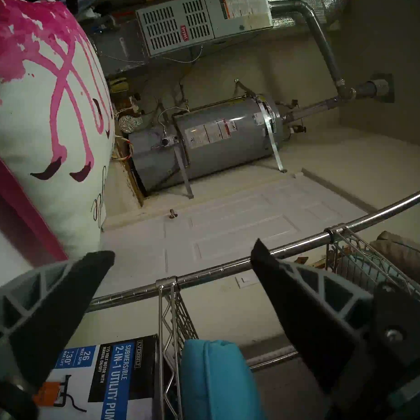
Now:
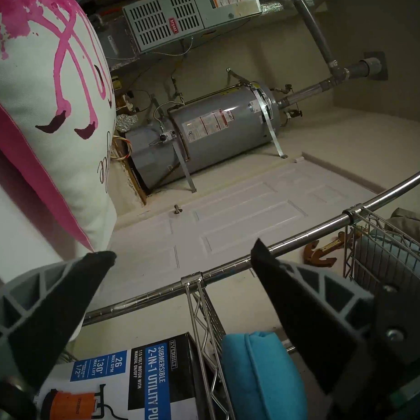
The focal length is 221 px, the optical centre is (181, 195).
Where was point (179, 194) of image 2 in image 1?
[176, 199]
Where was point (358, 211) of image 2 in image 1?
[339, 230]
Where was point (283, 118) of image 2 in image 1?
[287, 132]
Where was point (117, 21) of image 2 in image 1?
[129, 24]
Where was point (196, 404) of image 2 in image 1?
[152, 405]
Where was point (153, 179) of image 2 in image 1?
[152, 182]
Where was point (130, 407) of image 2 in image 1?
[90, 400]
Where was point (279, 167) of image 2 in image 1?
[278, 181]
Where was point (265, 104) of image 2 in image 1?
[269, 117]
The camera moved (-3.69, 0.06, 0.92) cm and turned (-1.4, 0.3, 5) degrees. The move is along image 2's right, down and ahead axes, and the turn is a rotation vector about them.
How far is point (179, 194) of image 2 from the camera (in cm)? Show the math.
Match in image 1: (176, 199)
Lens distortion: small
Without the rotation = (176, 199) rotated by (1.4, -0.3, -5) degrees = (175, 194)
Disparity in x = 175 - 179 = -4 px, too small to triangulate
Estimated depth ≈ 197.4 cm
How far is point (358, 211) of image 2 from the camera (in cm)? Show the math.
Match in image 1: (339, 230)
Lens distortion: too large to triangulate
Estimated depth ≈ 40.3 cm
